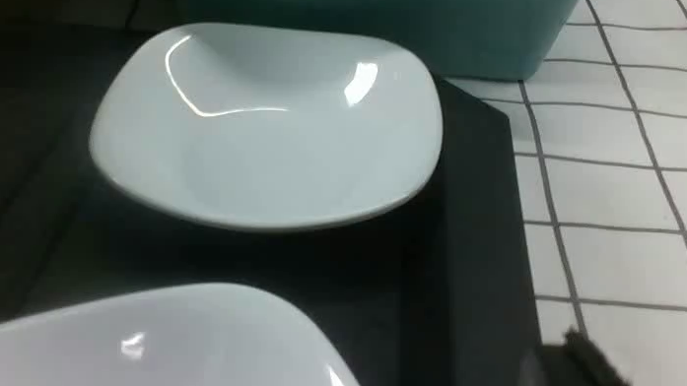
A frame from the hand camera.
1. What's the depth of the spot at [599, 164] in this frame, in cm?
39.2 cm
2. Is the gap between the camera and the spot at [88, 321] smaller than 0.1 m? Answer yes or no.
No
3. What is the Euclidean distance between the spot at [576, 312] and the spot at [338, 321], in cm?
8.5 cm
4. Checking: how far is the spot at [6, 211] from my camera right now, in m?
0.340 m
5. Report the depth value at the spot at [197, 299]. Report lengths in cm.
27.4 cm
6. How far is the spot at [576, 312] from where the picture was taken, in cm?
32.2 cm
